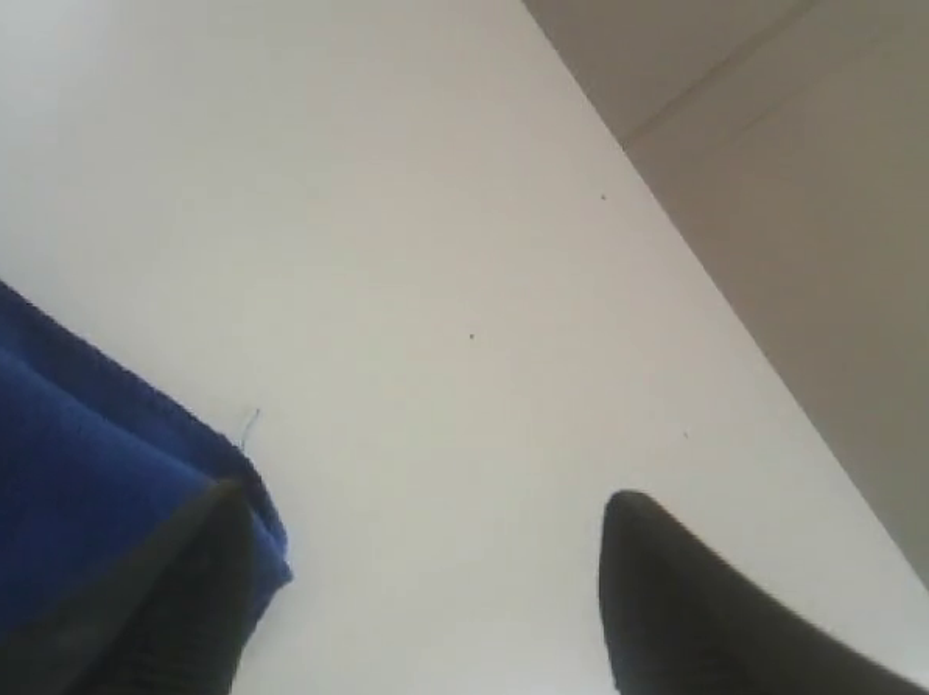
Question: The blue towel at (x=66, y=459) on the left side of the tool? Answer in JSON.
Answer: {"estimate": true}

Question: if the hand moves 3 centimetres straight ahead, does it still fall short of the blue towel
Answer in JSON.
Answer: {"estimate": true}

